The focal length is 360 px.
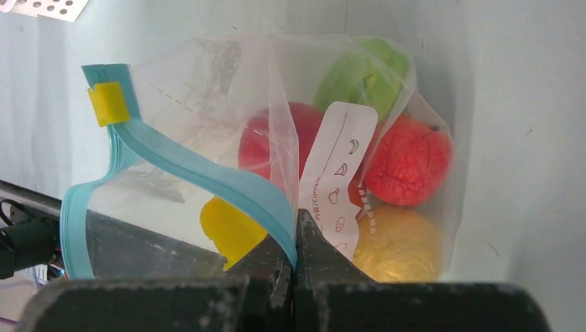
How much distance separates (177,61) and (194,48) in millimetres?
26

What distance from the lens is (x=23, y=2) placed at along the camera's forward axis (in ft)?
1.344

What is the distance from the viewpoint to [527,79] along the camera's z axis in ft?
0.864

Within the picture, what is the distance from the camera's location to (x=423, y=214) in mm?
303

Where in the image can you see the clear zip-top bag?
(190, 82)

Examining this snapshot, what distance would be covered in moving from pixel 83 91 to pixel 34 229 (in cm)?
20.5

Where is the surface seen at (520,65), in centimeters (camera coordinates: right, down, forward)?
(16.8, -7.4, 26.5)

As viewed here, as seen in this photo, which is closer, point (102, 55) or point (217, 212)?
point (217, 212)

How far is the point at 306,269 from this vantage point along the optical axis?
8.4cm

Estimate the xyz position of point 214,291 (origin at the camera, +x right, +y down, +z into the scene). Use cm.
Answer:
(-0.7, 1.2, 3.4)

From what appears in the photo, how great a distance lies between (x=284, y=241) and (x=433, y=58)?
0.246 meters

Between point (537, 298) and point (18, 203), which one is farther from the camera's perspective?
point (18, 203)

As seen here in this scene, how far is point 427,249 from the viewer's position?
0.263 metres

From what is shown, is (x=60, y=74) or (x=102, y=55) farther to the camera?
(x=60, y=74)

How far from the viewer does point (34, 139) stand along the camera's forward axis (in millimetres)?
542

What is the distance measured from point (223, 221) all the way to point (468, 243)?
19.7 cm

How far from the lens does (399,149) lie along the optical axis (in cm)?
26.1

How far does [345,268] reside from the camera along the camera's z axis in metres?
0.085
